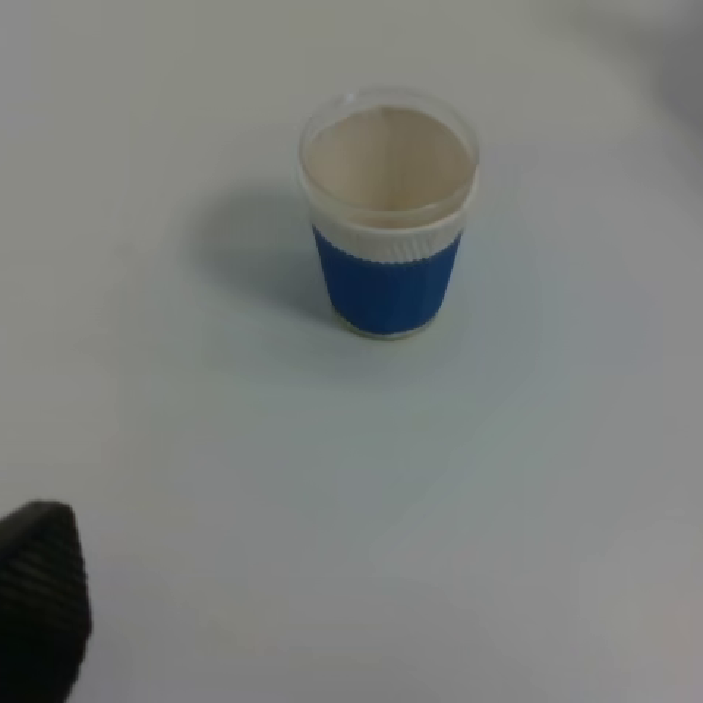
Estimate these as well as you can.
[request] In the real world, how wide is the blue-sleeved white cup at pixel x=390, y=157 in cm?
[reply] 6.3 cm.
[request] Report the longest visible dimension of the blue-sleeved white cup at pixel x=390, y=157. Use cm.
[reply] 11.2 cm.
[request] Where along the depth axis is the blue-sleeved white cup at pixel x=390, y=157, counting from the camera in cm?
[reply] 38.3 cm.
